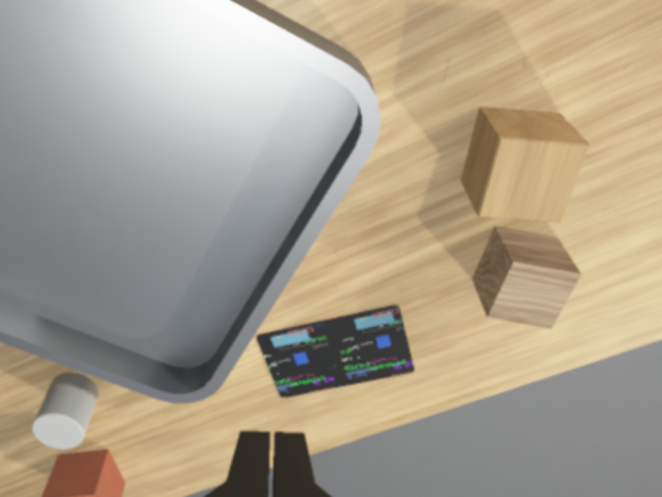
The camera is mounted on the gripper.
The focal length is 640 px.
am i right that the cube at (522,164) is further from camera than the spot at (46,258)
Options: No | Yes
No
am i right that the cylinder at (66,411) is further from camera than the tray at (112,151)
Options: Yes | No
Yes
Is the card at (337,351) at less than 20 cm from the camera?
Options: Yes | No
No
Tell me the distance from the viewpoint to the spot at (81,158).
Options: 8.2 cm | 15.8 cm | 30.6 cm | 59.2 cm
30.6 cm
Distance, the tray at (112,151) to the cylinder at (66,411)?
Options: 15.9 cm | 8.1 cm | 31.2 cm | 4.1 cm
15.9 cm
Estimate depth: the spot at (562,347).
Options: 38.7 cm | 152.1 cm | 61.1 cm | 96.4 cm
38.7 cm
